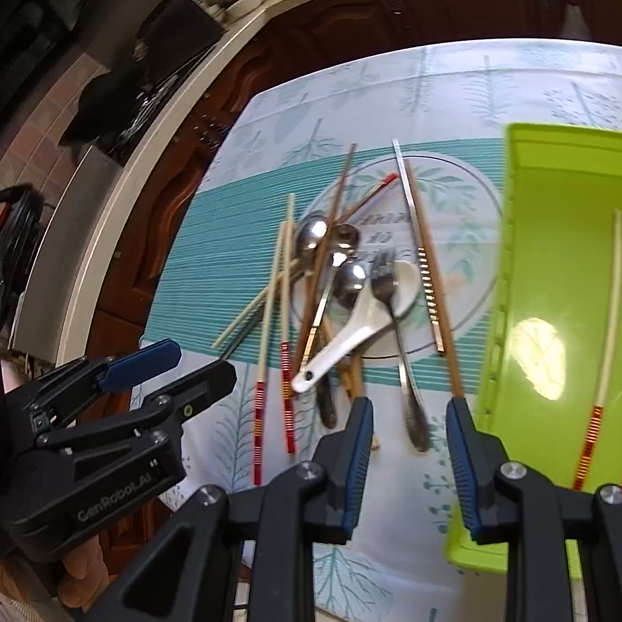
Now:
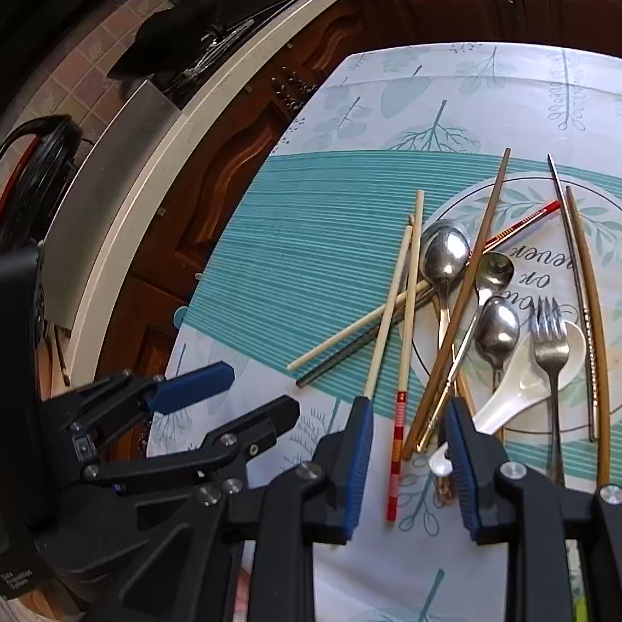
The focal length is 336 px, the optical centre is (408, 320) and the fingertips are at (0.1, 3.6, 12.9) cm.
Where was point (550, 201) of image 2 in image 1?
[389, 175]
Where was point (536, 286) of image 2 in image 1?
[380, 242]
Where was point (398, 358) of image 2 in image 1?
[281, 321]
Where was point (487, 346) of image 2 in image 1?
[342, 296]
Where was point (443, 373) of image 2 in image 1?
[311, 323]
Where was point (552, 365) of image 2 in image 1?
[385, 297]
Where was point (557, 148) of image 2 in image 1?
[403, 131]
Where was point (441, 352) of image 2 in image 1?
[307, 307]
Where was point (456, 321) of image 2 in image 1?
[315, 282]
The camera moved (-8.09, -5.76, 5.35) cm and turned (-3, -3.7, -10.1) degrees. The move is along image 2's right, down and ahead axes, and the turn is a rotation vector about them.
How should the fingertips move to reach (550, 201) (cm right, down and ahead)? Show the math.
Same point in image 1: (389, 175)
Lens distortion: too large to triangulate
Estimated depth ≈ 23.3 cm
Right of the camera ≈ 11.0 cm
Down from the camera ≈ -9.2 cm
From the fingertips = (right, down, depth) − fingertips = (11.0, -9.2, 23.3) − (0.1, 3.6, 12.9) = (10.9, -12.8, 10.4) cm
Between the fingers? no
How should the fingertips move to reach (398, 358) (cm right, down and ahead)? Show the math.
Same point in image 1: (281, 321)
Lens distortion: too large to triangulate
Estimated depth ≈ 23.3 cm
Right of the camera = (x − centre x) × depth ÷ focal length = (398 − 408) × 23.3 ÷ 336 = -0.7 cm
Down from the camera = (y − centre y) × depth ÷ focal length = (358 − 320) × 23.3 ÷ 336 = 2.6 cm
From the fingertips = (right, down, depth) − fingertips = (-0.7, 2.6, 23.3) − (0.1, 3.6, 12.9) = (-0.8, -1.0, 10.4) cm
Between the fingers? no
